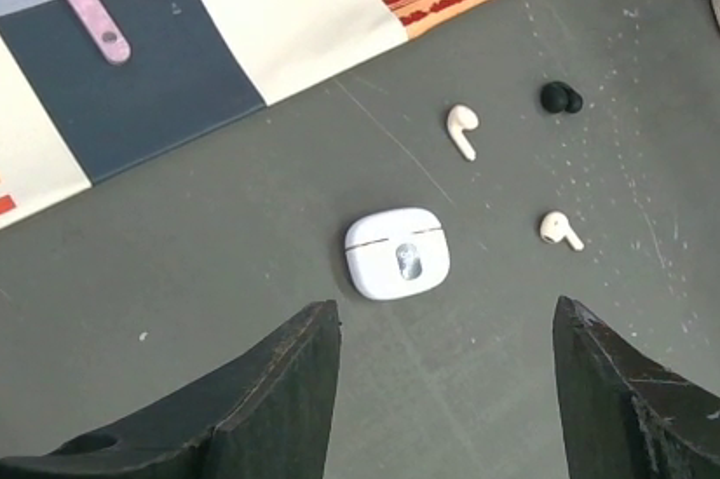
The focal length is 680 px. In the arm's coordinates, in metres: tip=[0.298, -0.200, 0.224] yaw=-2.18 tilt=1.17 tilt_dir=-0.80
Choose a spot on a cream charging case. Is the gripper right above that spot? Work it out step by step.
Cream charging case: pixel (398, 255)
Where the gripper would land: (282, 368)
Error right in the image ≈ 0.051 m
Error up in the image ≈ 0.056 m
Image right, in the arm's axes = (cos(yaw), sin(yaw)) = (cos(-2.18), sin(-2.18)) = (-0.572, -0.820)
Image up, in the arm's axes = (-sin(yaw), cos(yaw)) = (0.820, -0.572)
Move = error right × image right + error up × image up = 0.051 × (-0.572, -0.820) + 0.056 × (0.820, -0.572) = (0.017, -0.074) m
Goal = tip + move = (0.298, -0.200) + (0.017, -0.074) = (0.315, -0.274) m
Length of the move = √(0.017² + (-0.074)²) = 0.076 m
Lined up (within 0.02 m)? 0.076 ≥ 0.02, so no
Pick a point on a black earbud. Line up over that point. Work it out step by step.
Black earbud: pixel (560, 98)
Where the gripper would land: (282, 368)
Error right in the image ≈ 0.157 m
Error up in the image ≈ 0.165 m
Image right, in the arm's axes = (cos(yaw), sin(yaw)) = (cos(-2.18), sin(-2.18)) = (-0.572, -0.820)
Image up, in the arm's axes = (-sin(yaw), cos(yaw)) = (0.820, -0.572)
Move = error right × image right + error up × image up = 0.157 × (-0.572, -0.820) + 0.165 × (0.820, -0.572) = (0.045, -0.223) m
Goal = tip + move = (0.298, -0.200) + (0.045, -0.223) = (0.343, -0.423) m
Length of the move = √(0.045² + (-0.223)²) = 0.227 m
Lined up before moving (within 0.02 m)? 0.227 ≥ 0.02, so no
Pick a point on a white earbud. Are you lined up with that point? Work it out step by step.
White earbud: pixel (459, 121)
Where the gripper would land: (282, 368)
Error right in the image ≈ 0.089 m
Error up in the image ≈ 0.140 m
Image right, in the arm's axes = (cos(yaw), sin(yaw)) = (cos(-2.18), sin(-2.18)) = (-0.572, -0.820)
Image up, in the arm's axes = (-sin(yaw), cos(yaw)) = (0.820, -0.572)
Move = error right × image right + error up × image up = 0.089 × (-0.572, -0.820) + 0.140 × (0.820, -0.572) = (0.064, -0.153) m
Goal = tip + move = (0.298, -0.200) + (0.064, -0.153) = (0.362, -0.353) m
Length of the move = √(0.064² + (-0.153)²) = 0.166 m
Lined up (within 0.02 m)? 0.166 ≥ 0.02, so no
